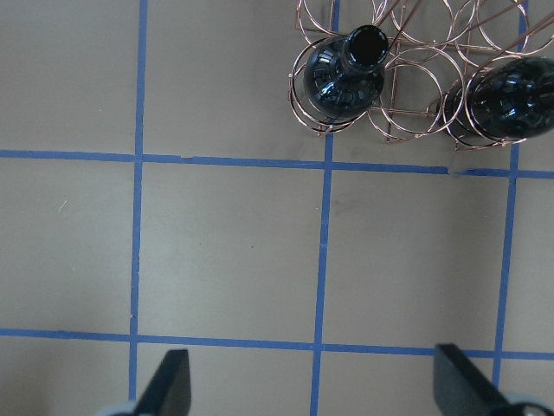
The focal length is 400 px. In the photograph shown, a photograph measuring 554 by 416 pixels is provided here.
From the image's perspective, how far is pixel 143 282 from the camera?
0.527 m

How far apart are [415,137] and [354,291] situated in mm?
210

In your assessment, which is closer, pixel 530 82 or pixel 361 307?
pixel 530 82

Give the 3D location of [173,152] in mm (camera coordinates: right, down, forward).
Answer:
(-140, -68, 515)

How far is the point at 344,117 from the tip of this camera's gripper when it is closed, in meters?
0.253

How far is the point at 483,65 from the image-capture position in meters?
0.428

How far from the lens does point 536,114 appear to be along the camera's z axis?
33.8 centimetres

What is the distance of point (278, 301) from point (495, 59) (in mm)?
408

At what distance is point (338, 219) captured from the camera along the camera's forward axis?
51.9 cm

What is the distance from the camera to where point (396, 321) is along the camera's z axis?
527mm

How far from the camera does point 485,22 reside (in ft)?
1.603

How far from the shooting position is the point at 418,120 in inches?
20.08

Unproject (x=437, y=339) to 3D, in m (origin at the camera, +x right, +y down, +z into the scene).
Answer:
(0.205, 0.177, 0.528)

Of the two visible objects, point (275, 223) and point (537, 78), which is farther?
point (275, 223)

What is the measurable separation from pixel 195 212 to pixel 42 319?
25.1 centimetres

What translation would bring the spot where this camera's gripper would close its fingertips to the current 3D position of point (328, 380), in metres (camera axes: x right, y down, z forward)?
(0.051, 0.174, 0.374)

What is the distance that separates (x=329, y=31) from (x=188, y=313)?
1.328ft

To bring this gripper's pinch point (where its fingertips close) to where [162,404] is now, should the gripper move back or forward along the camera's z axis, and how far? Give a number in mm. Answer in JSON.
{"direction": "back", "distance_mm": 49}

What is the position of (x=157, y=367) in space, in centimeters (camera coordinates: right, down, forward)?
(-16.7, 21.6, 53.5)

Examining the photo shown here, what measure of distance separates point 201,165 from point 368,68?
0.305m

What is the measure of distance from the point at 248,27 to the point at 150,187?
0.784 feet

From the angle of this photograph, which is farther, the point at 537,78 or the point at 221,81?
the point at 221,81

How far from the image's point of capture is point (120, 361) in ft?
1.753

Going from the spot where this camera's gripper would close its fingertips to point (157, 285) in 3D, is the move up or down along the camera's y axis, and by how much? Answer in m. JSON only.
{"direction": "down", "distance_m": 0.045}

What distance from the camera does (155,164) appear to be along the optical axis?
0.516 meters
